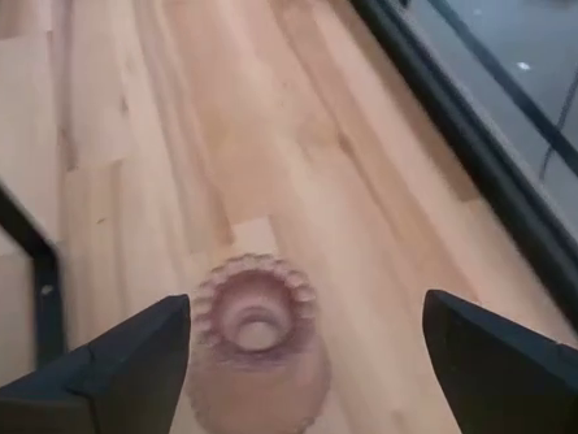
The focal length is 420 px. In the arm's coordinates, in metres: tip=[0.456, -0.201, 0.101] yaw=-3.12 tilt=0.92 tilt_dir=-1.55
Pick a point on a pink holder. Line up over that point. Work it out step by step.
Pink holder: at (253, 350)
Spot straight below the gripper: (303, 341)
Gap right in the picture ≈ -0.016 m
Gap up in the picture ≈ -0.003 m
Picture right, in the arm's axes = (cos(yaw), sin(yaw)) = (cos(-3.12), sin(-3.12)) = (-1.000, -0.022)
Picture up, in the arm's axes = (-sin(yaw), cos(yaw)) = (0.022, -1.000)
Move = gap right · picture right + gap up · picture up = -0.016 · (-1.000, -0.022) + (-0.003) · (0.022, -1.000) = (0.016, 0.003) m
Goal = tip + move = (0.456, -0.201) + (0.016, 0.003) = (0.472, -0.198) m
Distance to move = √(0.016² + 0.003²) = 0.016 m
Already lined up (within 0.02 m)? 0.016 < 0.02, so yes
